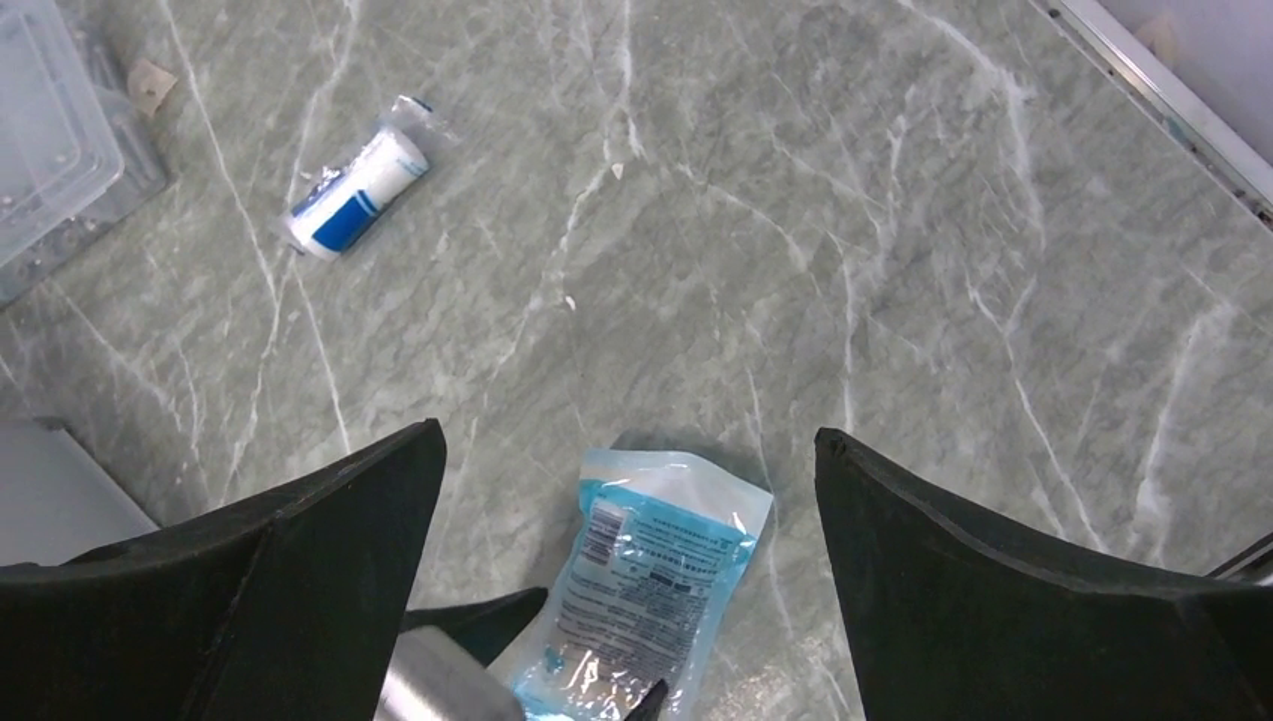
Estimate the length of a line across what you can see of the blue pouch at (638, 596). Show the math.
Physical size ≈ 8.1 cm
Edge pixels: (562, 571), (717, 622)
Size in pixels = √((717 − 562)² + (622 − 571)²) = 163 px
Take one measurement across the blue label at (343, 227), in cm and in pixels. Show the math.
Physical size ≈ 3.6 cm
Edge pixels: (324, 246), (370, 203)
Size in pixels = √((370 − 324)² + (246 − 203)²) = 63 px
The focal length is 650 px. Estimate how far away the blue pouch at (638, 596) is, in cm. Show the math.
Distance from the camera = focal length × physical size / size in pixels = 650 × 8.1 / 163 = 32.3 cm
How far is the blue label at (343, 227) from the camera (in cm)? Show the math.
Distance from the camera = focal length × physical size / size in pixels = 650 × 3.6 / 63 = 37.1 cm
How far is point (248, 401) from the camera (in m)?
0.394
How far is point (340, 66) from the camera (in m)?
0.385
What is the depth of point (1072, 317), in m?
0.293
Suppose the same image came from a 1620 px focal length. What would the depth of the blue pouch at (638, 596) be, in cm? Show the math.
Distance from the camera = focal length × physical size / size in pixels = 1620 × 8.1 / 163 = 80.5 cm
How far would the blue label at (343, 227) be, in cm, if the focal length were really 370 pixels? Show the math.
Distance from the camera = focal length × physical size / size in pixels = 370 × 3.6 / 63 = 21.1 cm
